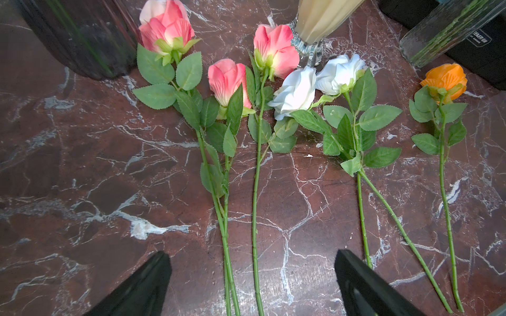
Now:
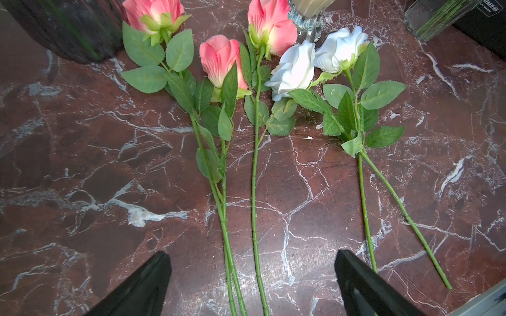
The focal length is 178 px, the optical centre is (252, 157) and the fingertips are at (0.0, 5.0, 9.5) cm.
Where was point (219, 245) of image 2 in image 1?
[219, 260]
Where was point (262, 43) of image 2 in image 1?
[267, 66]
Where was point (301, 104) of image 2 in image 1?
[302, 124]
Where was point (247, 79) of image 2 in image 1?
[251, 98]
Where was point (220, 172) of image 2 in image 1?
[224, 188]
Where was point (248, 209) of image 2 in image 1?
[249, 224]
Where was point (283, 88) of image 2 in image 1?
[285, 109]
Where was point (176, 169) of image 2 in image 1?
[180, 183]
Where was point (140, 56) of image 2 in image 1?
[151, 74]
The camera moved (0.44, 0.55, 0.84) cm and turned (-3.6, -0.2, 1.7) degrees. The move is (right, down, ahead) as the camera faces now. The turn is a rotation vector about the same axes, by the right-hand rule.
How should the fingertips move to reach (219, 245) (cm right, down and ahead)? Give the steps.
Match in image 1: (219, 260)
Lens distortion: small
Without the rotation = (219, 260) rotated by (3.6, 0.2, -1.7) degrees = (224, 246)
Parallax in x = 224 - 219 = 5 px, too small to triangulate
Depth ~ 22.3 cm
Right of the camera ~ -4.1 cm
Down from the camera ~ 10.4 cm
From the fingertips = (right, down, depth) - fingertips = (-4.1, 10.4, 22.3) - (0.0, 5.0, 9.5) = (-4.1, 5.4, 12.8) cm
Between the fingers? no
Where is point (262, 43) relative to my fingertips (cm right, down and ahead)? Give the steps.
Match in image 1: (267, 66)
Lens distortion: small
Without the rotation = (267, 66) rotated by (3.6, 0.2, -1.7) degrees = (265, 51)
Parallax in y = 51 - 43 = 8 px, too small to triangulate
Depth ~ 25.9 cm
Right of the camera ~ 1.5 cm
Down from the camera ~ -15.6 cm
From the fingertips = (right, down, depth) - fingertips = (1.5, -15.6, 25.9) - (0.0, 5.0, 9.5) = (1.5, -20.6, 16.4) cm
Between the fingers? no
